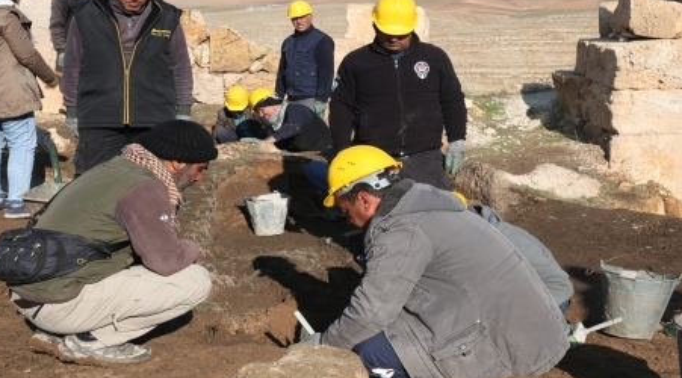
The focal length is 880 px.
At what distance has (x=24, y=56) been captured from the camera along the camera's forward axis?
19.2ft

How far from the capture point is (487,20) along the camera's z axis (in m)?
26.3

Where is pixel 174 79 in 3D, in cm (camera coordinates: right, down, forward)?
(-105, -70, 554)

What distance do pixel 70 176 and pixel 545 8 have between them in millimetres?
33583

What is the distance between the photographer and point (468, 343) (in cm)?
382

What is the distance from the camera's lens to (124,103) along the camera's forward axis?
530 cm

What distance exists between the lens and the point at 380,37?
5.54m

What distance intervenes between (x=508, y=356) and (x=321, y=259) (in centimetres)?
274

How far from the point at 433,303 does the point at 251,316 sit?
1.60 metres

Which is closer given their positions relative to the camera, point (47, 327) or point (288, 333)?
point (47, 327)

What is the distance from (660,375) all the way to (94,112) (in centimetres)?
353

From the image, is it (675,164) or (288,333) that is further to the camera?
(675,164)

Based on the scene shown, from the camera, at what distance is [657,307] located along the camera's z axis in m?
5.03

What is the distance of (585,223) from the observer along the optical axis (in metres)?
7.29

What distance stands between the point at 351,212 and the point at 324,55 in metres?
5.11

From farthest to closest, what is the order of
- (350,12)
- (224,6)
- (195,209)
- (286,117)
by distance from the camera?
(224,6) > (350,12) > (286,117) > (195,209)

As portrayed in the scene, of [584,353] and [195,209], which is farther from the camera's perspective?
[195,209]

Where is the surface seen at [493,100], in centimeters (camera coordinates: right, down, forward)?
(193, -112, 1124)

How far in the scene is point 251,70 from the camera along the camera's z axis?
11.9m

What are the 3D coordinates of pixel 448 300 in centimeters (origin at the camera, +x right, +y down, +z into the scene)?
(46, 48, 382)

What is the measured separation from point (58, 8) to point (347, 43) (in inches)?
195

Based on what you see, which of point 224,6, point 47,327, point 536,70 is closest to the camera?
point 47,327

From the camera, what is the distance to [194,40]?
11.5 m
